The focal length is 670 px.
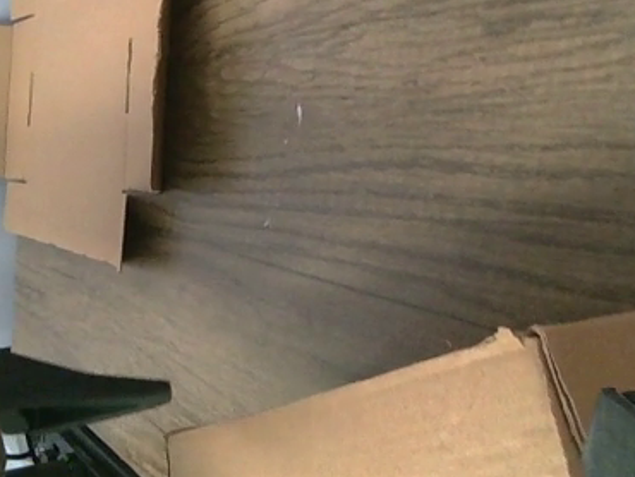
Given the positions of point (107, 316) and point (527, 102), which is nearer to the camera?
point (527, 102)

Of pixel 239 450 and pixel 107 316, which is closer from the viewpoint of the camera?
pixel 239 450

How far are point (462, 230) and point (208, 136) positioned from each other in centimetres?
20.6

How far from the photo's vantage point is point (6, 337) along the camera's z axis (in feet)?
2.660

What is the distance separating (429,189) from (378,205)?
3.1cm

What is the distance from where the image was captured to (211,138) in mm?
417

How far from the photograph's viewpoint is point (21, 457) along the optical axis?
62.2cm

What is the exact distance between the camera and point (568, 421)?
13.9 centimetres

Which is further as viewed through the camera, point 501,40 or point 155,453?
point 155,453

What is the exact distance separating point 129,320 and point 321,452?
352mm

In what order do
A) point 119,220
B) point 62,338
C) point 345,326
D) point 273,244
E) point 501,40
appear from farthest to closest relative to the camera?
1. point 62,338
2. point 119,220
3. point 273,244
4. point 345,326
5. point 501,40

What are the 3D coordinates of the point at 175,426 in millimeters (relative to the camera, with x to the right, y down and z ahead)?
(-96, 126, 456)

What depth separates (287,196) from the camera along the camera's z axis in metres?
0.357

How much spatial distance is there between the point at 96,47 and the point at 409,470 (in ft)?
1.632

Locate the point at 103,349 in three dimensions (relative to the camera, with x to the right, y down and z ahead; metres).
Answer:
(-0.177, 0.091, 0.552)

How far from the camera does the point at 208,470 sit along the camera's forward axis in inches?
9.51

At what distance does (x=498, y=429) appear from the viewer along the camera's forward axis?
0.149 meters

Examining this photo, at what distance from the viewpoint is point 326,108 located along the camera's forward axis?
13.09 inches

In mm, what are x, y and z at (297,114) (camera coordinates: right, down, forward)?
(-11, -66, 350)

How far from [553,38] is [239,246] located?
21.7cm

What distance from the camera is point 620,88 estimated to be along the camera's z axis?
0.720 ft

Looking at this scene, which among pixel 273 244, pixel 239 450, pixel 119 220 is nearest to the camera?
pixel 239 450

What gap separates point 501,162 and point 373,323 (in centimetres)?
9.7
